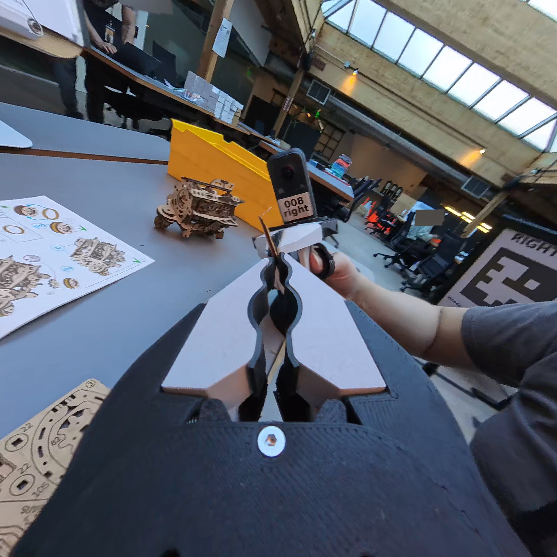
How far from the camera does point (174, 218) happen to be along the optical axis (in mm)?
316

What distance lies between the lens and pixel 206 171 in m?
0.472

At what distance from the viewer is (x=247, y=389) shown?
72 mm

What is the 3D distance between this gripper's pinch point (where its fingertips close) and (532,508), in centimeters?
30.9

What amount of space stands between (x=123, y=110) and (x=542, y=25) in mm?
4658

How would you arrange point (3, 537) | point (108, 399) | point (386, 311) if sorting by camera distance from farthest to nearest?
1. point (386, 311)
2. point (3, 537)
3. point (108, 399)

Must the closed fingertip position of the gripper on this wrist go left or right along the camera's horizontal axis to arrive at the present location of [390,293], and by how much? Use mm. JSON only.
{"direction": "right", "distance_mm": 177}

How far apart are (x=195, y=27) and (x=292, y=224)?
6473 millimetres

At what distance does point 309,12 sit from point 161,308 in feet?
24.263

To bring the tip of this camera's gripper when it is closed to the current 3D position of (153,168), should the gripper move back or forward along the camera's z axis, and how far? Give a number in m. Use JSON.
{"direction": "forward", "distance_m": 0.331}

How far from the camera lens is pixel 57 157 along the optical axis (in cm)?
34.2

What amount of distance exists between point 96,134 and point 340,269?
22.26 inches

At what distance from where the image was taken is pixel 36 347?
15.2 centimetres

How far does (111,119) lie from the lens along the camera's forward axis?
259.7 cm

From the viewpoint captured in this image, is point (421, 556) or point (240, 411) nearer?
point (421, 556)

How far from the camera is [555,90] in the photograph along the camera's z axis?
2821 mm

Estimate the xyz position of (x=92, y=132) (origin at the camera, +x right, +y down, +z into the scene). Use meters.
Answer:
(-0.378, -0.296, 0.474)

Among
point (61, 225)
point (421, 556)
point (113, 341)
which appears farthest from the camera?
point (61, 225)

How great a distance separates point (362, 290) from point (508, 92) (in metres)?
7.120

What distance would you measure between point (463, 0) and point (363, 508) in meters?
4.796

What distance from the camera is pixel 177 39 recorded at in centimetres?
426.4

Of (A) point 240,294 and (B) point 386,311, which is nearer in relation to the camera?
(A) point 240,294

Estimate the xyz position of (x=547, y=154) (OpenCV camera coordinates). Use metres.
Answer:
(5.719, -2.633, 4.973)

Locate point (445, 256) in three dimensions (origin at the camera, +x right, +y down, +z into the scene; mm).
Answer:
(2290, -304, 3206)

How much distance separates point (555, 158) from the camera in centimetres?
476.8

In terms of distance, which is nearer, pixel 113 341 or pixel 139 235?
pixel 113 341

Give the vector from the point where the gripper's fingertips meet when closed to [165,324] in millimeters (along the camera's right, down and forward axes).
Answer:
(-102, 56, 59)
